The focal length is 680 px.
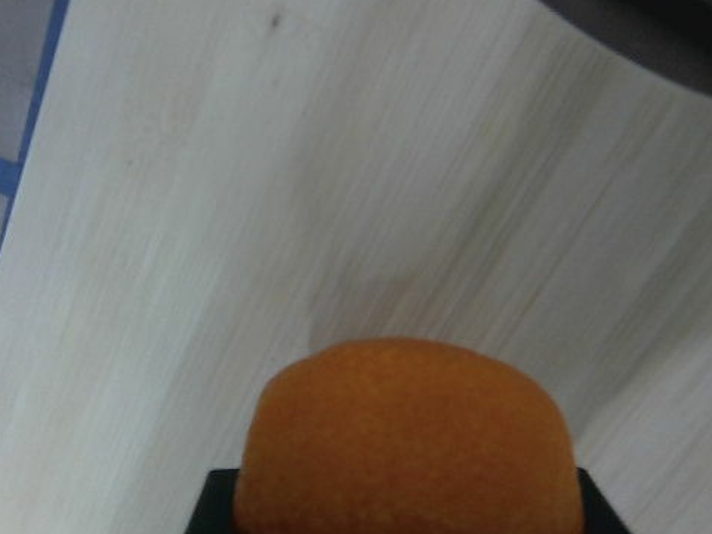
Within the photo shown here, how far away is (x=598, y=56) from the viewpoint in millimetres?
171

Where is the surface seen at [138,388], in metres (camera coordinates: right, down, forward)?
(-0.067, 0.037, 0.209)

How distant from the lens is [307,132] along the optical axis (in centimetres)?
17.9

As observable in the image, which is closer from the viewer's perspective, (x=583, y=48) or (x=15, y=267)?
(x=583, y=48)

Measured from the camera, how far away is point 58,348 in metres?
0.205

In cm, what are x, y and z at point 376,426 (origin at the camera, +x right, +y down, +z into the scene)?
(0.4, 3.2, 13.6)

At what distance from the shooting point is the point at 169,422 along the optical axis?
0.213 meters

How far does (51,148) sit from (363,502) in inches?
5.04

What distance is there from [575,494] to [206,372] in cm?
11.4

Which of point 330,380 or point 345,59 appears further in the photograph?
point 345,59

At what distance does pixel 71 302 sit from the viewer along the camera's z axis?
0.655ft

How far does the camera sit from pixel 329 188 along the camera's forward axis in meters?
0.184

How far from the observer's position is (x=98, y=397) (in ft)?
0.690

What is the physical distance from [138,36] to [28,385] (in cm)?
11.3

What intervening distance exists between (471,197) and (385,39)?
0.047m

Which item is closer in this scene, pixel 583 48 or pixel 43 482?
pixel 583 48

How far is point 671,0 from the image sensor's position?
6.66 inches

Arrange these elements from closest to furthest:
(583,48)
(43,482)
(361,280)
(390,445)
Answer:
(390,445)
(583,48)
(361,280)
(43,482)

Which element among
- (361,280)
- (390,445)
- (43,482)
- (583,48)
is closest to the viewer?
(390,445)

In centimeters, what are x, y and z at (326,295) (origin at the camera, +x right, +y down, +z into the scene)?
(-0.8, 0.8, 19.5)

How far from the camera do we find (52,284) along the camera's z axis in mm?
198
